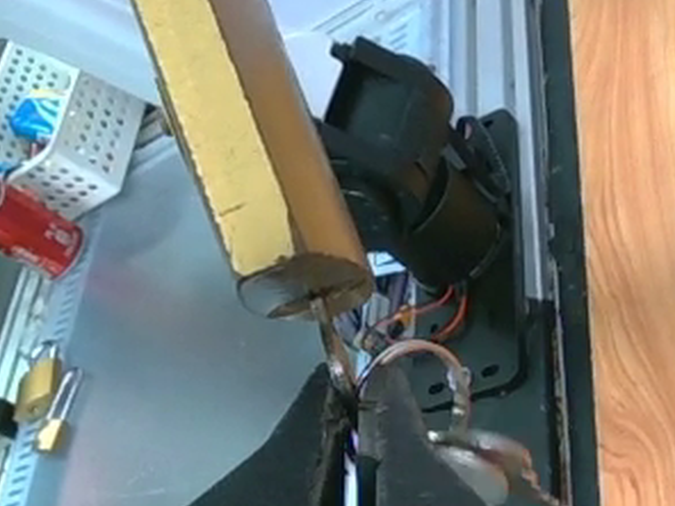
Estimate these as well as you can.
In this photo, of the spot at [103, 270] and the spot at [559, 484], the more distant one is the spot at [103, 270].
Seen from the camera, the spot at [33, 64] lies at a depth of 42.9 inches.
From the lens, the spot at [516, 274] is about 21.5 inches away.
